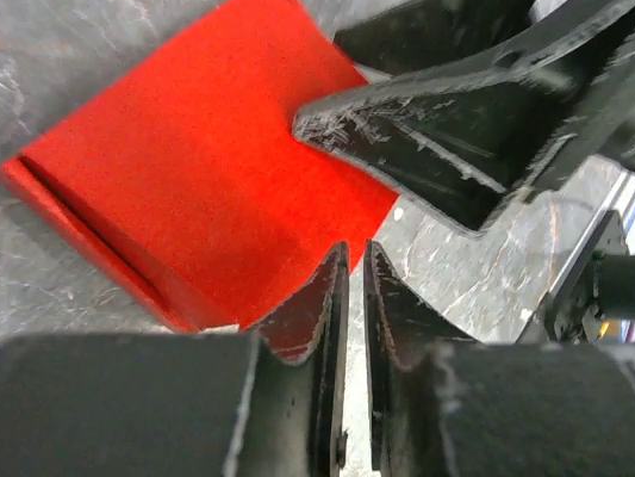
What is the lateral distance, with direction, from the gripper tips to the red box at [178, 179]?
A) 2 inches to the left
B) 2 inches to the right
A
